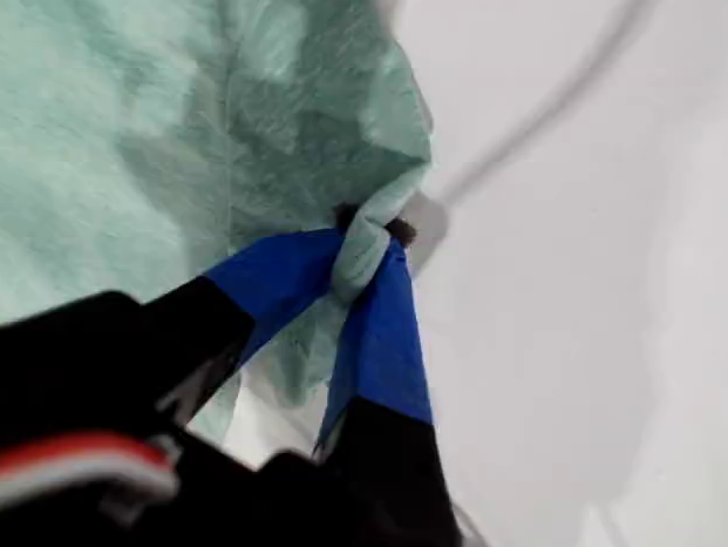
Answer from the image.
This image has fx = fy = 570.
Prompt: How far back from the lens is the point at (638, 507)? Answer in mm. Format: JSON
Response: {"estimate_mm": 233}

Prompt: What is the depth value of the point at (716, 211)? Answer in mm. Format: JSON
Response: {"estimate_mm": 158}

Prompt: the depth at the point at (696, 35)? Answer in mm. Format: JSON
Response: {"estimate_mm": 135}

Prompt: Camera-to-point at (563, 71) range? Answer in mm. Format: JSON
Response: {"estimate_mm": 146}

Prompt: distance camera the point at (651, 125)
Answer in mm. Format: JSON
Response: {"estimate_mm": 149}

